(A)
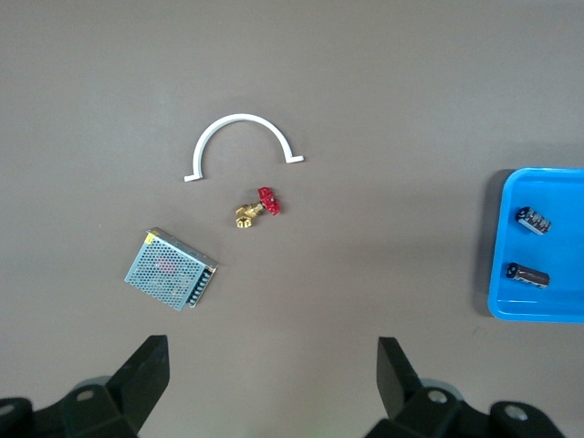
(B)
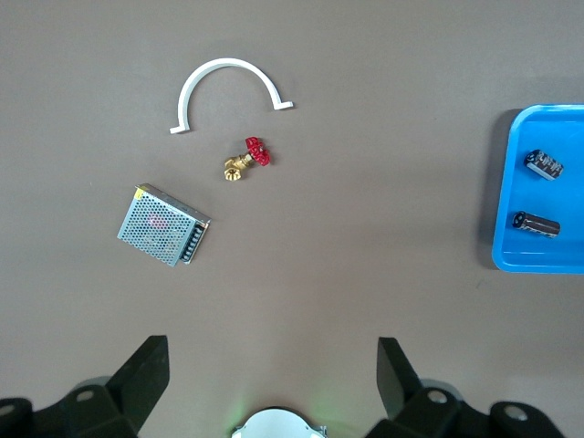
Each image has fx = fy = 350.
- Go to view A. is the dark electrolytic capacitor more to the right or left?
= right
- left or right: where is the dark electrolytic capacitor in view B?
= right
